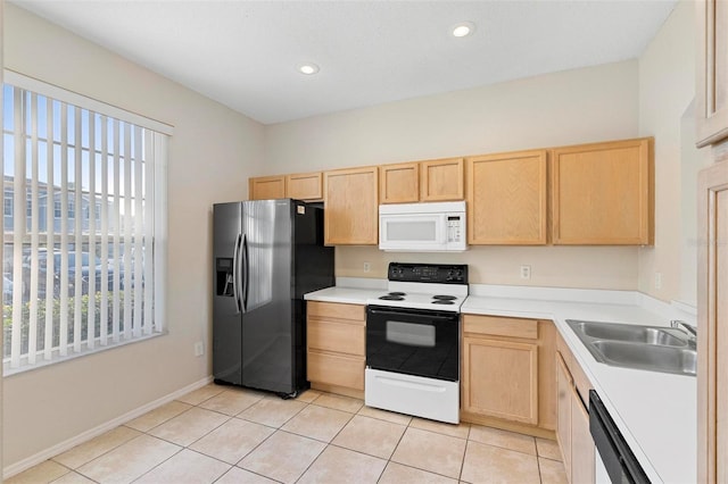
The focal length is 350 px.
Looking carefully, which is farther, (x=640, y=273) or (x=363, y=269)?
(x=363, y=269)

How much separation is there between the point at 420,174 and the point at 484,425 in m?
2.02

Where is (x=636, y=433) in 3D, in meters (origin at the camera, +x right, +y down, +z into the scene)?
(0.74, 0.52, 0.95)

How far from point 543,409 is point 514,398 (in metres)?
0.18

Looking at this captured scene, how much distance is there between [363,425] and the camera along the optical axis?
2580mm

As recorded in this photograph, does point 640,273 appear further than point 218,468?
Yes

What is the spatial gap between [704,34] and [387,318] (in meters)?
2.39

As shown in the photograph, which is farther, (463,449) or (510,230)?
(510,230)

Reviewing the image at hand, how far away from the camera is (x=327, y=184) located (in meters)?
3.34

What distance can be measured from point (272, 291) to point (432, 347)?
1.42 meters

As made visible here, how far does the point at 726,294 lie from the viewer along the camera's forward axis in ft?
1.76

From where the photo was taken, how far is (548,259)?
2.86 m

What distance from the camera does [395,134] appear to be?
3416 mm

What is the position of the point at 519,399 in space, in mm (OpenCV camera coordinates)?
(1066, 1082, 2398)

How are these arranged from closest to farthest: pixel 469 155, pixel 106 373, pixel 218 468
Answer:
pixel 218 468 → pixel 106 373 → pixel 469 155

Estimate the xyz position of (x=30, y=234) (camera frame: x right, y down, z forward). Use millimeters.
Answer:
(-2031, -45, 2125)

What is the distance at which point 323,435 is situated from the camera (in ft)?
8.01

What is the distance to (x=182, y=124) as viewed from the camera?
309 centimetres

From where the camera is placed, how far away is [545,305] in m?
2.61

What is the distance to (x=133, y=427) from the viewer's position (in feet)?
8.35

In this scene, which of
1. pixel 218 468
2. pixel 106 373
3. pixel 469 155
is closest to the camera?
pixel 218 468

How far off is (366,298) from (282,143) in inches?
83.7

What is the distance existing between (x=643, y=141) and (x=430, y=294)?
1.88 metres
